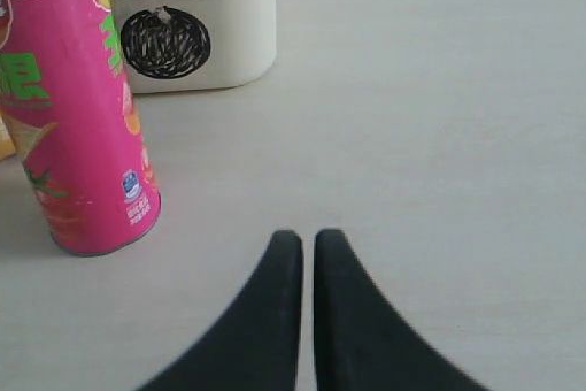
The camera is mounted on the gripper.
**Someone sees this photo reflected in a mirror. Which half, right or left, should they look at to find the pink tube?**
Right.

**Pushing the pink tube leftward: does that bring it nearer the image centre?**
No.

